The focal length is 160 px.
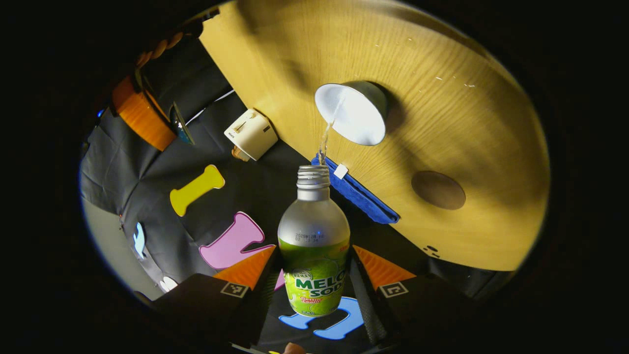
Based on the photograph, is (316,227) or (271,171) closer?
(316,227)

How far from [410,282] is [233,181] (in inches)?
20.87

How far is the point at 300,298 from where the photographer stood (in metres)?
0.100

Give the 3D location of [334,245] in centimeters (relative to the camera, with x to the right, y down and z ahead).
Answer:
(1.4, 5.2, 10.0)

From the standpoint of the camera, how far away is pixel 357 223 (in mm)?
471

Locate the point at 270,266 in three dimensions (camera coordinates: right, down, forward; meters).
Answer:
(-0.033, 0.073, 0.097)

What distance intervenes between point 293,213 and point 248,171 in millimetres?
440

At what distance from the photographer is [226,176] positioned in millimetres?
480

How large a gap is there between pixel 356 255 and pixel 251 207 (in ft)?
1.328

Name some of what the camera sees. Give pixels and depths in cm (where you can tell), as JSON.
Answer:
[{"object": "wooden table", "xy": [467, 123]}, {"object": "melon soda bottle", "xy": [314, 246], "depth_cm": 9.7}, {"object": "round brown coaster", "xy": [438, 190]}, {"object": "open teacup", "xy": [350, 113]}]

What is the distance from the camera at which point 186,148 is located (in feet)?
1.654

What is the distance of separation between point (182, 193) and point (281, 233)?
1.909 ft

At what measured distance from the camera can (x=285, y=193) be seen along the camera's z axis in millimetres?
478

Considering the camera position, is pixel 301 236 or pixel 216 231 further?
pixel 216 231

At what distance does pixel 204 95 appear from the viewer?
44.2 centimetres

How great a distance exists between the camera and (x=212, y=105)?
1.587 ft

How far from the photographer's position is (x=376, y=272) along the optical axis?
3.34 inches
